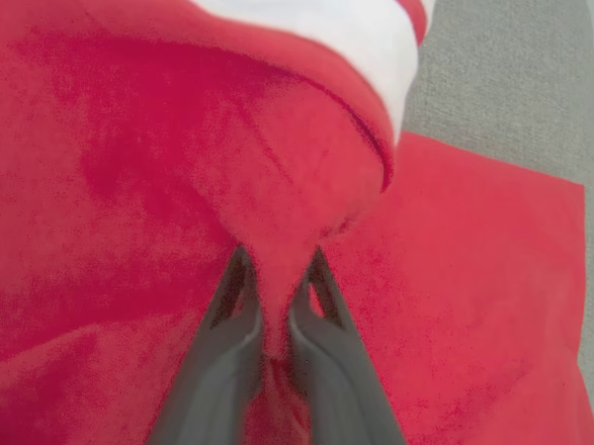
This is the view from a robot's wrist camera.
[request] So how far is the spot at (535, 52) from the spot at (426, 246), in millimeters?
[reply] 148 mm
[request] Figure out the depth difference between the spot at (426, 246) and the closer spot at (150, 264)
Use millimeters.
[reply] 60 mm
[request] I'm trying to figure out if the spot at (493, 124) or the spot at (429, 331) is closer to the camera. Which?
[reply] The spot at (429, 331)
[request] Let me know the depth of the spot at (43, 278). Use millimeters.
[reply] 152 mm
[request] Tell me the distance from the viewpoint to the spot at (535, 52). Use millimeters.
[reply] 283 mm
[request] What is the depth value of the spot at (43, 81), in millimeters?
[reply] 158 mm
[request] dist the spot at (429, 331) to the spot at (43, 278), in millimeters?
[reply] 152 mm
